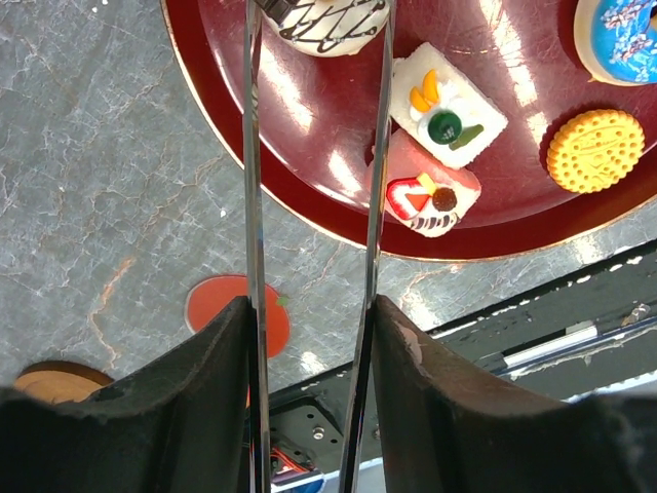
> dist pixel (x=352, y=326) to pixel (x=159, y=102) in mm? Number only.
204
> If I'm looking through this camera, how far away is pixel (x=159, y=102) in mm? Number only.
253
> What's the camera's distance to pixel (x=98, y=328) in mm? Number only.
350
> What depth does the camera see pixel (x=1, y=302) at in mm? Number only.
339
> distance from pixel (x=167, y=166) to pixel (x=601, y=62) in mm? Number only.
240
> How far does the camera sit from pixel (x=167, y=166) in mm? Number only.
275
